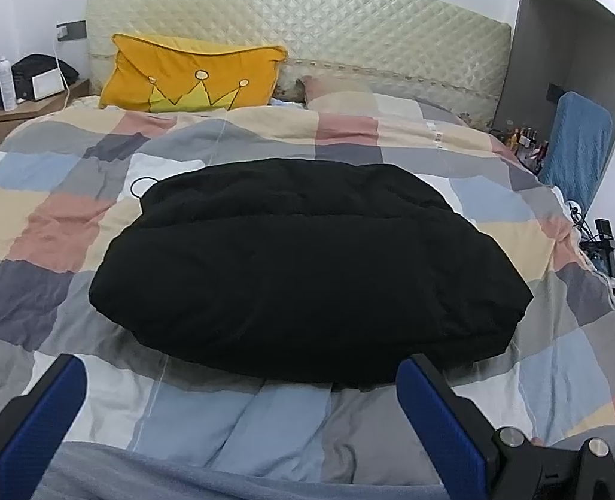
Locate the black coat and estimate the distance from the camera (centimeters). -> (310,269), 37.5 centimetres
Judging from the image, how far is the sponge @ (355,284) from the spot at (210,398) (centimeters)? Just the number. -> Not in the image.
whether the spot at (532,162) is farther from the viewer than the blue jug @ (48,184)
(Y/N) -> No blue jug in this image.
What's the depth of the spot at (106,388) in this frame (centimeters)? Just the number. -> 34.9
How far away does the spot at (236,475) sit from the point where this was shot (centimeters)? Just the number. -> 28.7
